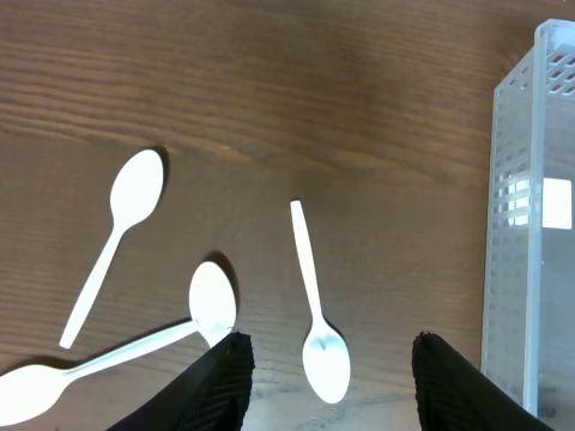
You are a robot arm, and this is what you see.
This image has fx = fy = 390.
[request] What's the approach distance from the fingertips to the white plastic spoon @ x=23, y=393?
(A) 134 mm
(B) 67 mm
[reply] A
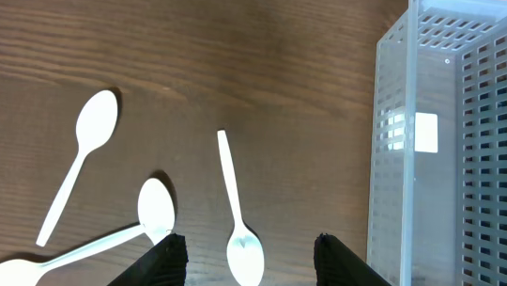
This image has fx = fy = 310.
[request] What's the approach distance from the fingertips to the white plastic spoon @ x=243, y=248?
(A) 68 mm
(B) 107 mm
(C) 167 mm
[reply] C
